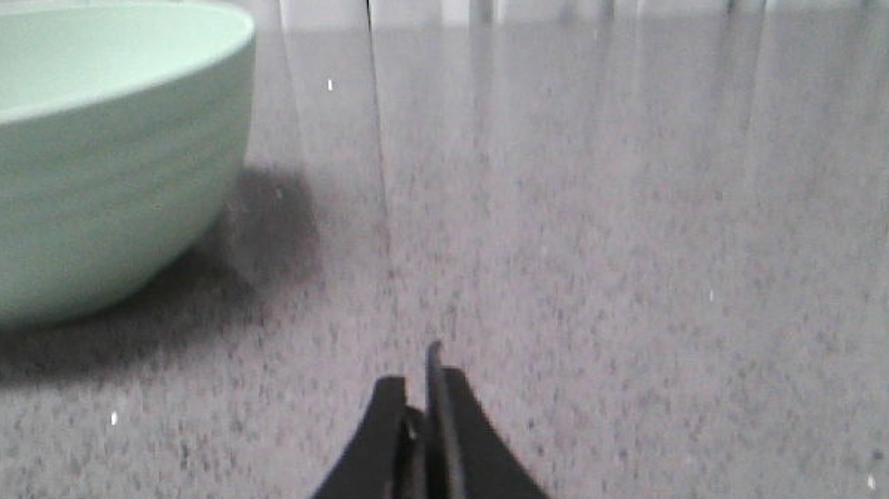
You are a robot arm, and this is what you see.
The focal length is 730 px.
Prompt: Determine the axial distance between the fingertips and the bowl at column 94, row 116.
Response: 11.8 cm

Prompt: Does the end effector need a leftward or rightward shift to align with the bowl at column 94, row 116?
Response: left

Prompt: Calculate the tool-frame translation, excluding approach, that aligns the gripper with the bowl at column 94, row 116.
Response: left by 9.7 cm / up by 2.5 cm

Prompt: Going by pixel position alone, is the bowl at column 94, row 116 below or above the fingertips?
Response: above

